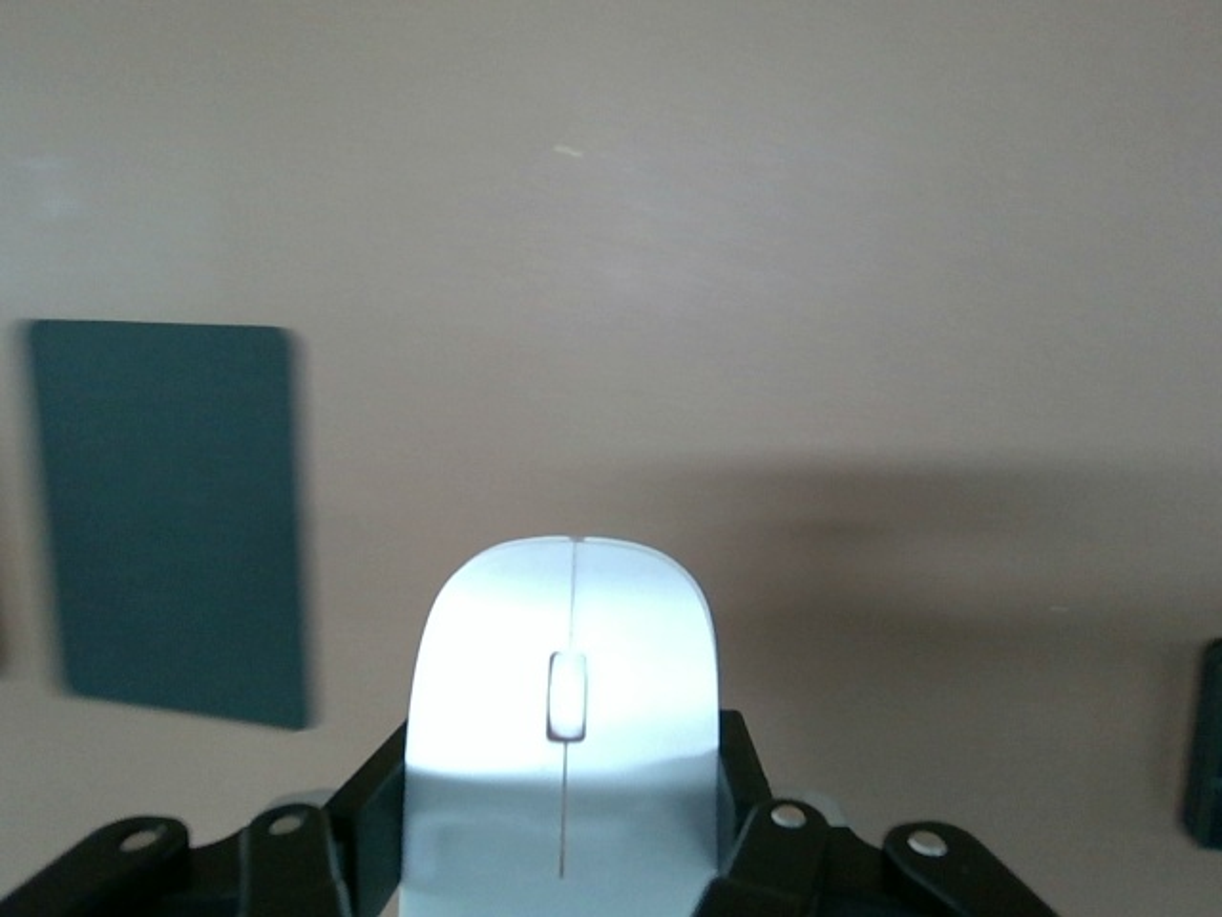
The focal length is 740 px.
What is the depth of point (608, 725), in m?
0.136
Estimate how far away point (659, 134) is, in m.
0.301
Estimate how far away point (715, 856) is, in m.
0.137
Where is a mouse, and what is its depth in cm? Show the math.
Position in the image: (562, 744)
Endpoints: (407, 726), (716, 726)
Apparent size = 716 - 407 = 309 px
Actual size ≈ 5.8 cm
Depth = focal length * actual size / apparent size = 740 * 5.8 / 309 = 13.9 cm
